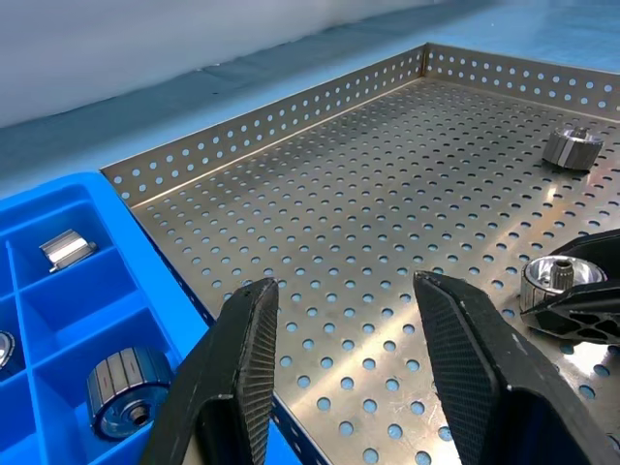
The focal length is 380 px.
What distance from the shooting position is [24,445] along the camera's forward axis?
0.175 metres

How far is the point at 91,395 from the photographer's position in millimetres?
154

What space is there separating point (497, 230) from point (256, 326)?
0.264 metres

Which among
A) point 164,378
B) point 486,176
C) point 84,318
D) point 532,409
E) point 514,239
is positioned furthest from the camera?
point 486,176

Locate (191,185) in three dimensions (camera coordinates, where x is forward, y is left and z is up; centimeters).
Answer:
(36.5, 11.6, 4.7)

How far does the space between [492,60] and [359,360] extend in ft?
1.414

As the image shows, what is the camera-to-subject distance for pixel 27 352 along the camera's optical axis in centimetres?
16.3

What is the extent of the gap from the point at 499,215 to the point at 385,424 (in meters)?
0.198

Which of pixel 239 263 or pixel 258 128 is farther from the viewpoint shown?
pixel 258 128

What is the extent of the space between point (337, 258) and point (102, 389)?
171mm

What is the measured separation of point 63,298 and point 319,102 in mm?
326

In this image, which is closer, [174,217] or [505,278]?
[505,278]

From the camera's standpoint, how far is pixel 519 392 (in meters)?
0.061

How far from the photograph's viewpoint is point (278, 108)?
0.397 m

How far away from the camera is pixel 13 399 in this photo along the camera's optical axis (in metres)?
0.161

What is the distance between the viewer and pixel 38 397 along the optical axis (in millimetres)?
149

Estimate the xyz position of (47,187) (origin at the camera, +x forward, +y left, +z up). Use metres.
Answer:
(0.239, 0.169, 0.030)

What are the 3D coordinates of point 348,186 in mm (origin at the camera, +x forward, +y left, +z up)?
(348, -33, 43)

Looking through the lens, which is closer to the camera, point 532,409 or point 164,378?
point 532,409

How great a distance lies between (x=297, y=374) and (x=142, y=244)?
108 millimetres

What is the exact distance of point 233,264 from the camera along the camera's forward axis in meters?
0.283

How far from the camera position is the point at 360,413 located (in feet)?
0.629

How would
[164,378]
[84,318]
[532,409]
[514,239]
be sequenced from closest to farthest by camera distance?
[532,409]
[164,378]
[84,318]
[514,239]
